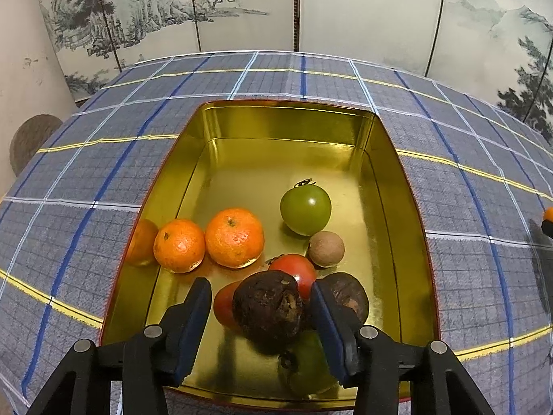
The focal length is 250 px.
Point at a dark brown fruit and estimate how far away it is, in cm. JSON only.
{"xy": [266, 305], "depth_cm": 10.8}
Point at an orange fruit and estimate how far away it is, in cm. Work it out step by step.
Location: (234, 238)
Endpoints: (230, 208), (239, 267)
Apparent span = sqrt((239 - 230)**2 + (267 - 208)**2) = 60 px
True span ~ 3.9 cm
Depth = focal length * true span / apparent span = 250 * 3.9 / 60 = 16.2 cm
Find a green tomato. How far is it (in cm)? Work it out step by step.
Location: (306, 207)
Endpoints: (292, 188), (321, 230)
Apparent span = sqrt((321 - 292)**2 + (230 - 188)**2) = 51 px
True span ~ 3.6 cm
Depth = focal length * true span / apparent span = 250 * 3.6 / 51 = 17.6 cm
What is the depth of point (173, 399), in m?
0.12
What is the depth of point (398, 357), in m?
0.07
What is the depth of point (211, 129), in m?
0.24
